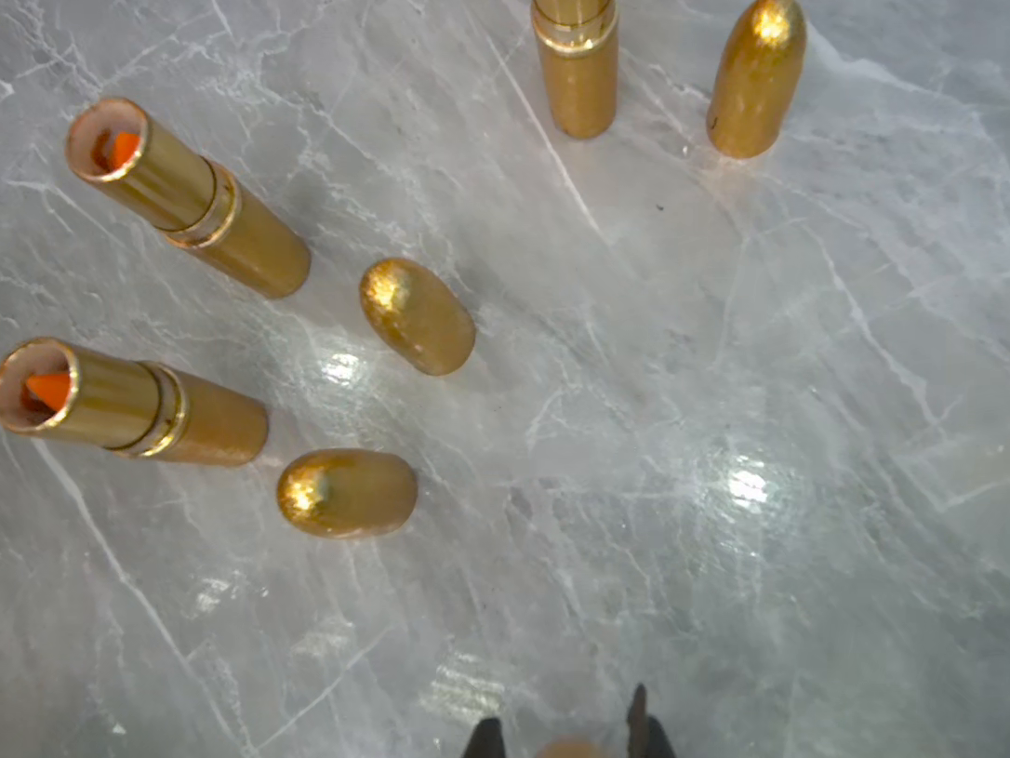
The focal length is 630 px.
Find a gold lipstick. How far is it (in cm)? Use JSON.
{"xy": [126, 157], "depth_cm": 11.6}
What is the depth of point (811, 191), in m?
0.16
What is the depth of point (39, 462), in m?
0.17
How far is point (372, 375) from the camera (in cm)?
16.4
